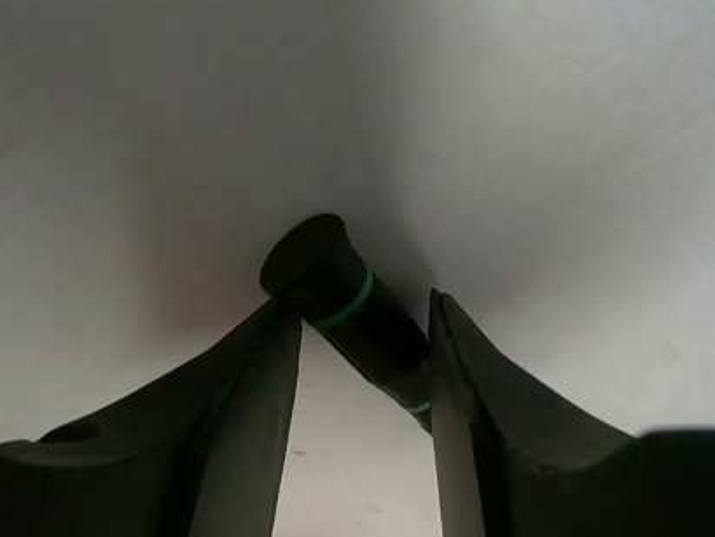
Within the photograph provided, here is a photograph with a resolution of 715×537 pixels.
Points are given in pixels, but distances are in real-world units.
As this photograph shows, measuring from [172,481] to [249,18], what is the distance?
75 millimetres

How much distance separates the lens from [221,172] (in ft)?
0.418

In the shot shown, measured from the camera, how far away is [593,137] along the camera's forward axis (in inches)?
4.97

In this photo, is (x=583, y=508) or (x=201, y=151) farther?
(x=201, y=151)

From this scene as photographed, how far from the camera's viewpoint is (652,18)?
0.369ft

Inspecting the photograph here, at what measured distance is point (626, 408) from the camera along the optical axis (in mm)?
174

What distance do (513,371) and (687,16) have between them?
0.228 ft

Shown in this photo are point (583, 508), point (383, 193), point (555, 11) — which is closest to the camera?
point (583, 508)

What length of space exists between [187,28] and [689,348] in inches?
5.23

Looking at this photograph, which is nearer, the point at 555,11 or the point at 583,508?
the point at 583,508

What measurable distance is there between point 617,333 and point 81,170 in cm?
12.0

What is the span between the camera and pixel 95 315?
14.7 cm

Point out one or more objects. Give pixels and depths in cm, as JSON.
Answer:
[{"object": "small screwdriver", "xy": [329, 284], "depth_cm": 13.1}]

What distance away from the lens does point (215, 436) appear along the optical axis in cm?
8.0

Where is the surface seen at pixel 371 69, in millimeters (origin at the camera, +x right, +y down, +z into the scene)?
(2, -34, 116)

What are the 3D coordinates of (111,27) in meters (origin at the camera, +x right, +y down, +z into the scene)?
(-0.040, -0.039, 0.110)

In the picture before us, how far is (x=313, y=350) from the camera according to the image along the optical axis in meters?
0.156

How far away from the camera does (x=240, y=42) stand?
4.44 inches
